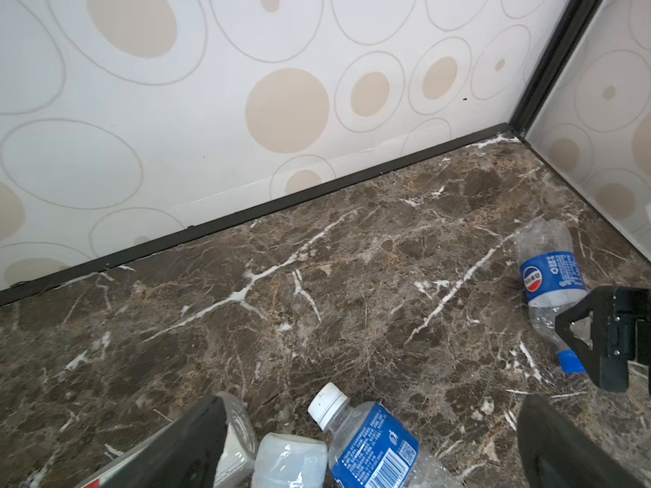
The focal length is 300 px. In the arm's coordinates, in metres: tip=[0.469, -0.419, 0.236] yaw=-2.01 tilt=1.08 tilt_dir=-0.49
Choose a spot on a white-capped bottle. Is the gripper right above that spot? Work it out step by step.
White-capped bottle: pixel (371, 456)
Going straight down, the gripper lands at: (352, 444)
Gap right in the image: about 0.015 m
Gap up in the image: about -0.008 m
Image right, in the arm's axes = (cos(yaw), sin(yaw)) = (cos(-2.01), sin(-2.01)) = (-0.425, -0.905)
Image up, in the arm's axes = (-sin(yaw), cos(yaw)) = (0.905, -0.425)
Move = gap right * image right + gap up * image up = 0.015 * (-0.425, -0.905) + (-0.008) * (0.905, -0.425) = (-0.014, -0.010) m
New position = tip + move = (0.469, -0.419) + (-0.014, -0.010) = (0.455, -0.429) m
Length of the move = sqrt((-0.014)^2 + (-0.010)^2) = 0.017 m
Lined up (within 0.02 m)? 0.017 < 0.02, so yes
